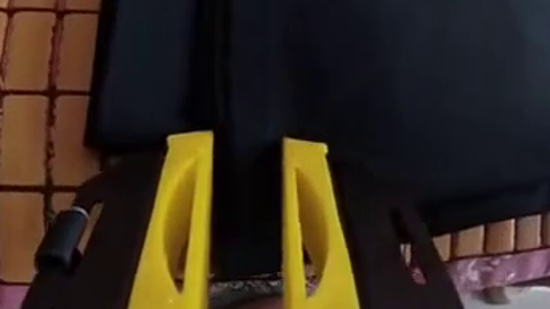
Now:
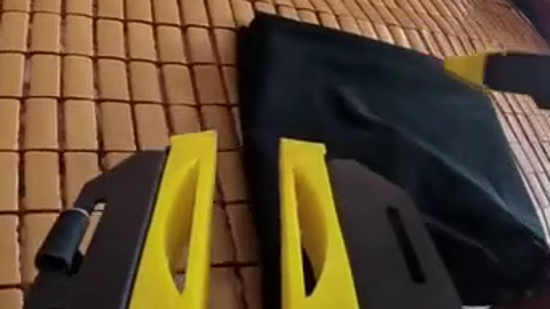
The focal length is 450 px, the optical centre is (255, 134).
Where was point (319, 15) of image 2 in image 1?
out of view
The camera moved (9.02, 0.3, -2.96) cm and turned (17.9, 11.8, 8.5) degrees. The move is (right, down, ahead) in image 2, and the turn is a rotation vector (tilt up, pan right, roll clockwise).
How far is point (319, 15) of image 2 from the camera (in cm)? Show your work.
Same point in image 1: out of view, so can't triangulate
Depth ≈ 41.8 cm
